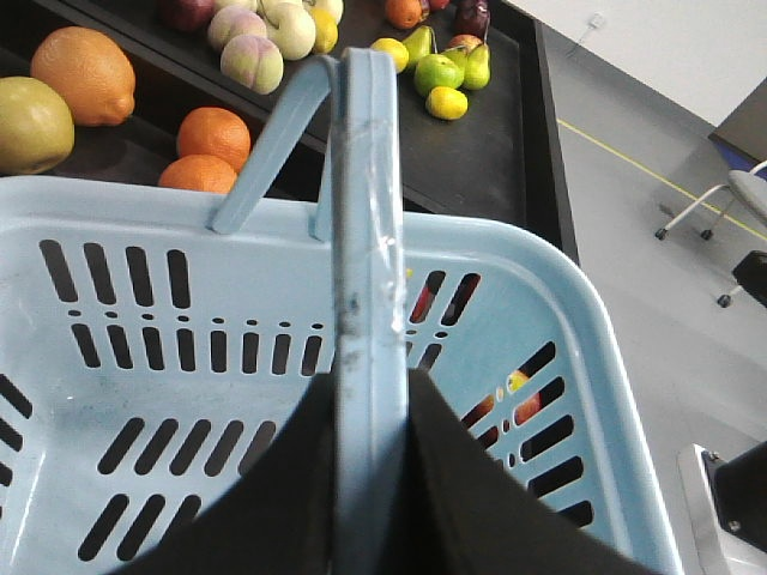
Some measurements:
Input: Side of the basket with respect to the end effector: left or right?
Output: left
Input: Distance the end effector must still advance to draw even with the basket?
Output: 0.170 metres
